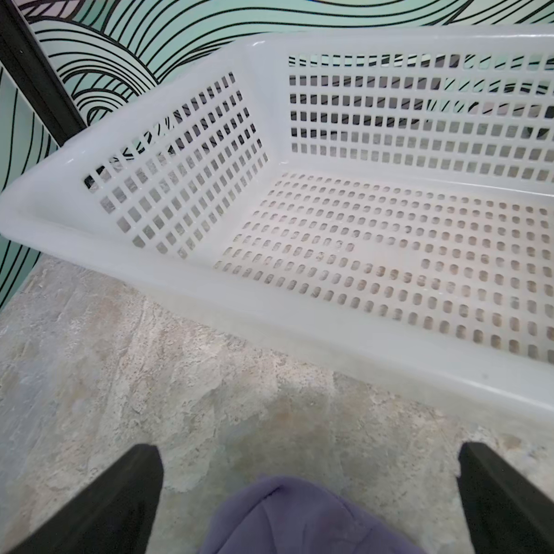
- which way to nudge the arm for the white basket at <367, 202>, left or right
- right
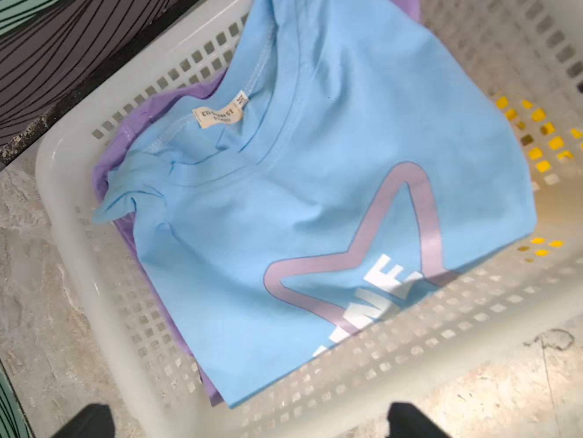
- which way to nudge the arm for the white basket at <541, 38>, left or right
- right
